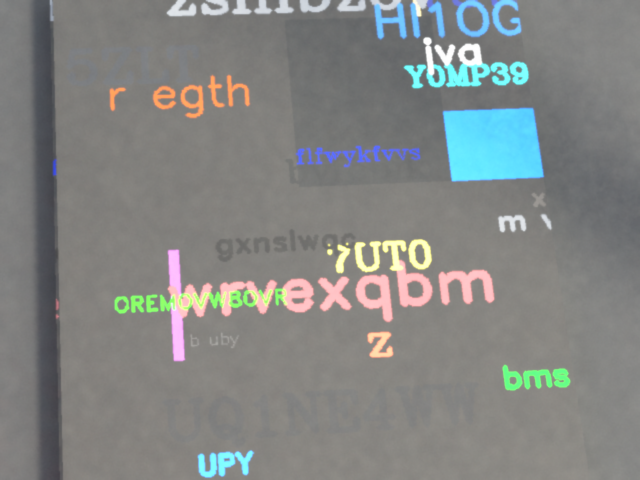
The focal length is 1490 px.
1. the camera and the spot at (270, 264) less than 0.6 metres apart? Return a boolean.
true
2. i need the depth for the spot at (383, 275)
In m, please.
about 0.474 metres
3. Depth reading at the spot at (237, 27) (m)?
about 0.503 metres
